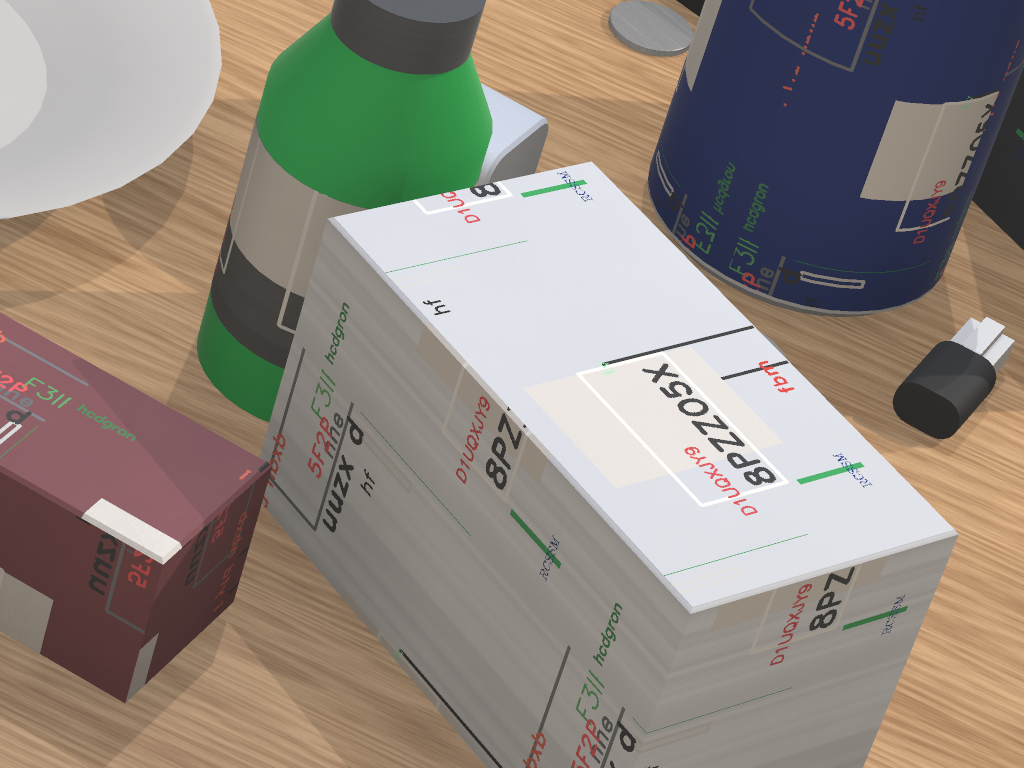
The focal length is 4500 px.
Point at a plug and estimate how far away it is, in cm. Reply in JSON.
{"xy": [953, 379], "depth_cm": 101.8}
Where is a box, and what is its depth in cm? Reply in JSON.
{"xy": [591, 491], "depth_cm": 85.0}
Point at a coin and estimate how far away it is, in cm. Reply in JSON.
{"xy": [650, 28], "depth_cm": 112.0}
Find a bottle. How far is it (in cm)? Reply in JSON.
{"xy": [335, 154], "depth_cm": 92.0}
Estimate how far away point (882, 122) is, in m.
1.006
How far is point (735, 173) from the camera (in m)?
1.026
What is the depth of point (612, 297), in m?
0.900
